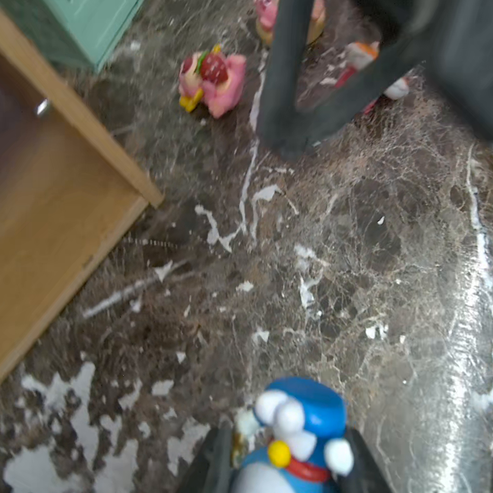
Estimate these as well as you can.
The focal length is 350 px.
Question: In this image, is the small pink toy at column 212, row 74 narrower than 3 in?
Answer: Yep.

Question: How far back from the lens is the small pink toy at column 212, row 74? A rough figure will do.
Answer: Somewhere near 27 cm.

